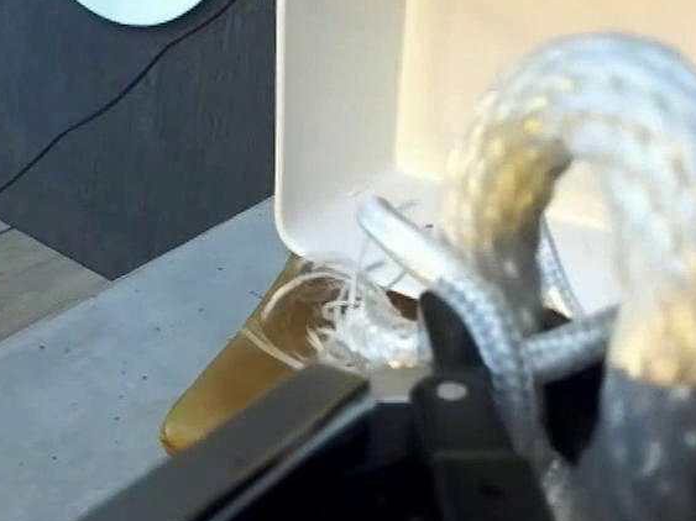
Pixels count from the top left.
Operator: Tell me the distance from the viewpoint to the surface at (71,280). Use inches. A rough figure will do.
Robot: 81 inches
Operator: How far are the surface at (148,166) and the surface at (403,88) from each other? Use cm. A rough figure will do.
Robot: 129 centimetres
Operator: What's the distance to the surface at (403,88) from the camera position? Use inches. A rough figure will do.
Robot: 29 inches
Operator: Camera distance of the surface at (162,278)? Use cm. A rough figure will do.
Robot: 106 centimetres
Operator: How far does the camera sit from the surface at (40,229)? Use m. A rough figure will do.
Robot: 2.20 metres
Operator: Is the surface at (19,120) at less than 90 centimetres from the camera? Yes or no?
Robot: no
